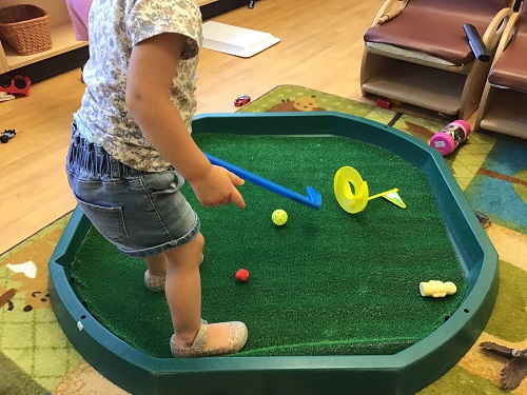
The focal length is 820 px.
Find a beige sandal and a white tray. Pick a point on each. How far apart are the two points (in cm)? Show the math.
Beige sandal: pixel (201, 339), depth: about 148.5 cm
White tray: pixel (236, 39), depth: about 275.3 cm
Gap across the image: about 79.3 cm
Depth gap = 275.3 - 148.5 = 126.8 cm
Distance = sqrt(gap across the image^2 + depth gap^2) = sqrt(79.3^2 + 126.8^2) = 149.6 cm
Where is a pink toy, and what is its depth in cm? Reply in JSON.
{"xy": [450, 137], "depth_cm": 200.4}
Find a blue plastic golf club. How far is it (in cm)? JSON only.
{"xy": [271, 185], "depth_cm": 167.5}
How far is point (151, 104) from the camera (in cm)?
120.5
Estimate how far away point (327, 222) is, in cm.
178.3
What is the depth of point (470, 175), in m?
1.969
